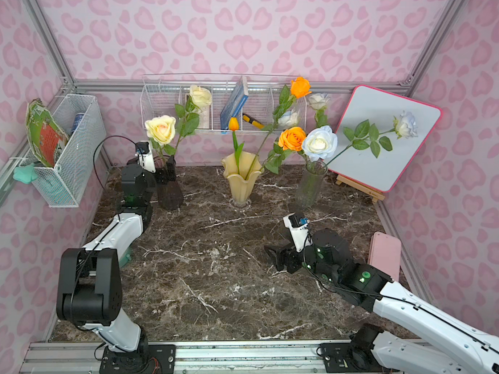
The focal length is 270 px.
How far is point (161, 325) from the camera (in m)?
0.81
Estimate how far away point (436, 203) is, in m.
0.90
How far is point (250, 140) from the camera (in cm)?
118.0
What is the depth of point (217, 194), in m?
1.13
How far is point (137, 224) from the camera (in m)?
0.65
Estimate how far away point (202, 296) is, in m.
0.86
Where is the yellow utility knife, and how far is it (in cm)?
(248, 118), 99.8 cm
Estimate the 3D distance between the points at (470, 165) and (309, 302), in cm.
61.1
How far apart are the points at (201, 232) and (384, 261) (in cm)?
63.2
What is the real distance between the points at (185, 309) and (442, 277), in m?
0.81
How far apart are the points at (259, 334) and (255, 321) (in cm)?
3.9
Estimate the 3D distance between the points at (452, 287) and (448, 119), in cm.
51.9
